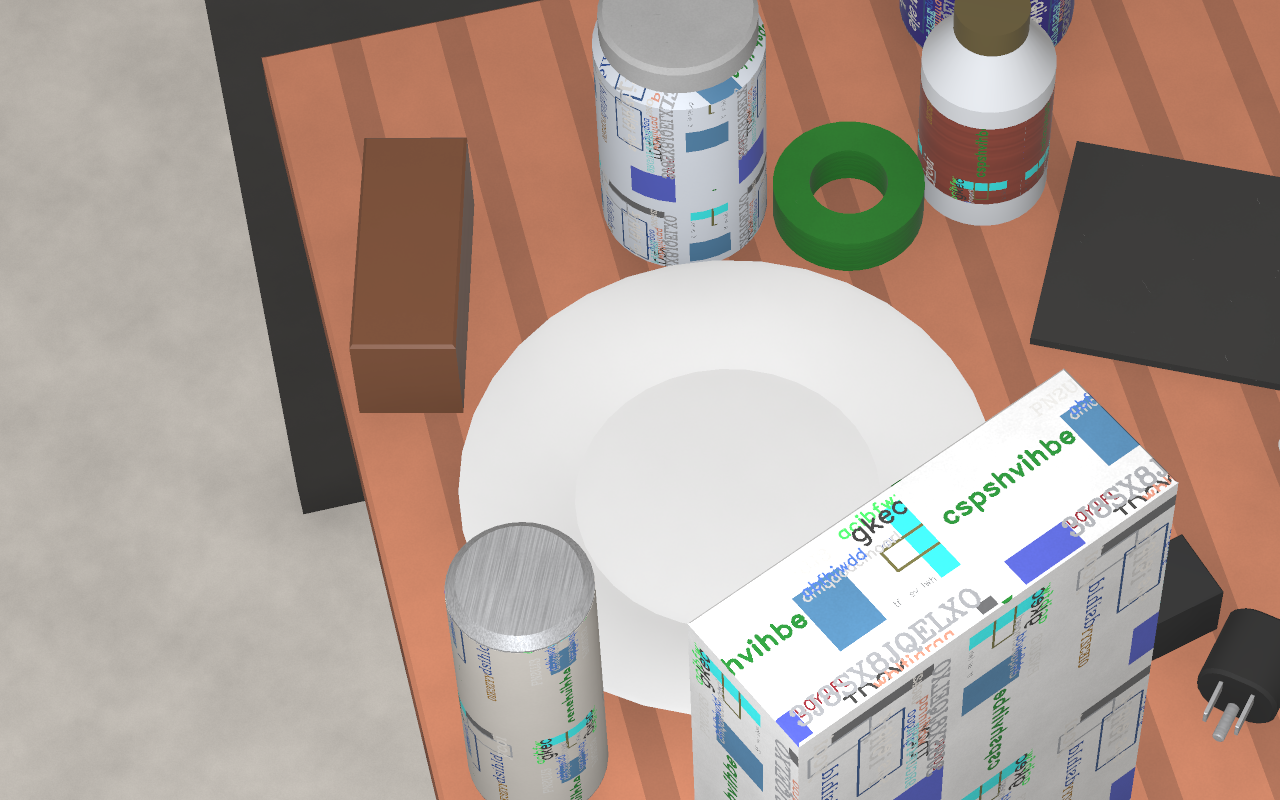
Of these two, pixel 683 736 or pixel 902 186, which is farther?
pixel 902 186

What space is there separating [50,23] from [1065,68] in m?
1.221

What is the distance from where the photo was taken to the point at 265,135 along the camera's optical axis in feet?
7.306

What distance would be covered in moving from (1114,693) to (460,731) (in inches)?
10.53

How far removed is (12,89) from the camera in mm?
2743

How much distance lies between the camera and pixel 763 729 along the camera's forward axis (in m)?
1.287

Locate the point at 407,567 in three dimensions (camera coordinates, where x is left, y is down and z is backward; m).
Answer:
(0.091, 0.065, -1.582)

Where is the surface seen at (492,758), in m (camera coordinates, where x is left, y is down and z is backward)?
(0.054, 0.131, -1.484)

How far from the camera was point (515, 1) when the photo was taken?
7.162 ft

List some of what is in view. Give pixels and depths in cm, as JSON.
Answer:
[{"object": "bottle", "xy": [986, 111], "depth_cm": 160.0}, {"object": "can", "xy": [528, 664], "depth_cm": 141.7}]

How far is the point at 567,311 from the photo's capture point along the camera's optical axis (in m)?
1.627

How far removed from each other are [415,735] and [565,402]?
881 mm

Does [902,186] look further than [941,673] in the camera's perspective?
Yes

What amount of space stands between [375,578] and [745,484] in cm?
95.5

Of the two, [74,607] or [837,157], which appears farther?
[74,607]

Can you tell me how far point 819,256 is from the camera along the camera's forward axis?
5.410 ft

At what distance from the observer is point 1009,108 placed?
1.600 metres

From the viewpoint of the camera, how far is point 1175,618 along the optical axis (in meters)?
1.529
